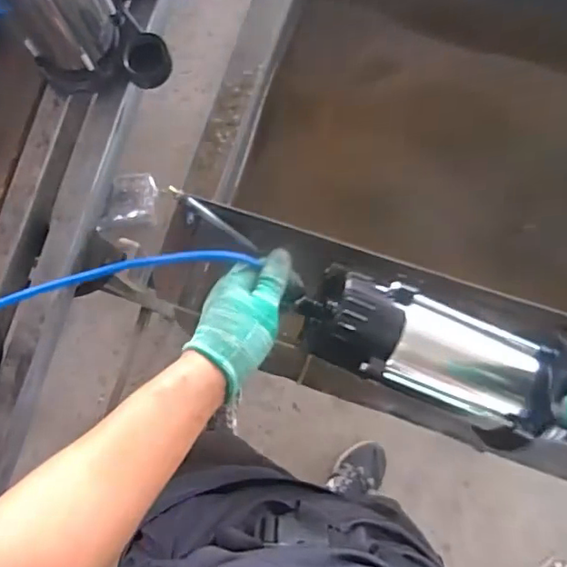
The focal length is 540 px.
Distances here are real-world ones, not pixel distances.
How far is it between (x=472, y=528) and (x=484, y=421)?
3.093 feet

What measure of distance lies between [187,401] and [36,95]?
0.453 m

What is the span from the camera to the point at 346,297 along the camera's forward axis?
0.476 metres

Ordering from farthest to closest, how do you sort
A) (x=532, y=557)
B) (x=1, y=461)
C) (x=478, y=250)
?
1. (x=532, y=557)
2. (x=478, y=250)
3. (x=1, y=461)

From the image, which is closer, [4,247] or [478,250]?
[4,247]

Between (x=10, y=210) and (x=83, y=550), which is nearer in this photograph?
(x=83, y=550)

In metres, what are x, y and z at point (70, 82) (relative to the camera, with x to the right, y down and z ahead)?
(-0.259, -0.243, 0.621)

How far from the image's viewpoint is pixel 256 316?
0.452 metres

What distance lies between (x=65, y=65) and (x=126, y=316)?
2.639 ft

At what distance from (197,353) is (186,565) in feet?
0.508

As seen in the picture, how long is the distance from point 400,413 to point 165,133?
1.070m

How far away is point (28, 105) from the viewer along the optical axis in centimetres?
62.5

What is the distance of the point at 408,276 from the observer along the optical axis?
62.5 centimetres

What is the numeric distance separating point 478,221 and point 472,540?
2.752 ft

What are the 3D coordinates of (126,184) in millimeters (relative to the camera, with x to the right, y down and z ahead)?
(-418, -260, 1374)

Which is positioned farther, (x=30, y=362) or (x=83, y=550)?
(x=30, y=362)

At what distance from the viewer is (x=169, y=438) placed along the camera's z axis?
0.398m

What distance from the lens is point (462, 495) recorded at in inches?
52.12

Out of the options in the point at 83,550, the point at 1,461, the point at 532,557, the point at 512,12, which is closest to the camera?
the point at 83,550

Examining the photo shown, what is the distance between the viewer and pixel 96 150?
0.618m

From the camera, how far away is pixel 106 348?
1312mm

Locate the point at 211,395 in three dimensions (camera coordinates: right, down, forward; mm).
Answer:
(-60, 91, 426)

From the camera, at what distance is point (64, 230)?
0.603 meters
